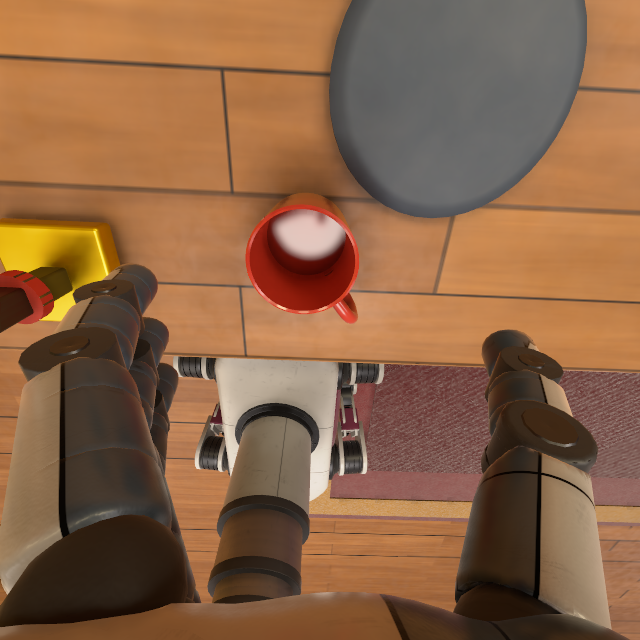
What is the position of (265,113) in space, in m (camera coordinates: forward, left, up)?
(0.258, 0.044, 0.167)

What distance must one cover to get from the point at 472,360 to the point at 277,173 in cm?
29.6

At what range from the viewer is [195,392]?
1420mm

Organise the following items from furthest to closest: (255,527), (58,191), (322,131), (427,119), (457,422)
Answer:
(457,422), (255,527), (58,191), (322,131), (427,119)

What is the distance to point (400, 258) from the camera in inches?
12.46

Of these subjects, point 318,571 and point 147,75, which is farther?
point 318,571

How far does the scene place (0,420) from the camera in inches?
59.23

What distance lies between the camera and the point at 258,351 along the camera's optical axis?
1.215ft

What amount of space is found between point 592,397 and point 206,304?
66.66 inches

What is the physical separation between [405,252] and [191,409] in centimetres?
142.2

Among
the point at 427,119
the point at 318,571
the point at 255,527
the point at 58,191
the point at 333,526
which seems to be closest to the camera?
the point at 427,119

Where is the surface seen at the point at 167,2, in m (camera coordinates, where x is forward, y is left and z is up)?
(0.226, 0.108, 0.225)

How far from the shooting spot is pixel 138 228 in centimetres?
30.2

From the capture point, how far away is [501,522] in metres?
0.063

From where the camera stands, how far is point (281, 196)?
28.9 centimetres

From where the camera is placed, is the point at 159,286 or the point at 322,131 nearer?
the point at 322,131

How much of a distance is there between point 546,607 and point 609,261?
382 millimetres

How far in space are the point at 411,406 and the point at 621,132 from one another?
1265 mm

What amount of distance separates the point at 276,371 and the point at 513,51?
22.67 inches

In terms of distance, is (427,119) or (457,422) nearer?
(427,119)

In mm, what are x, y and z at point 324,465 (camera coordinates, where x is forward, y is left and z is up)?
(813, -11, -371)

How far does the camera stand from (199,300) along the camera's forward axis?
0.339 meters

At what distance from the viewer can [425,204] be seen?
0.273 m
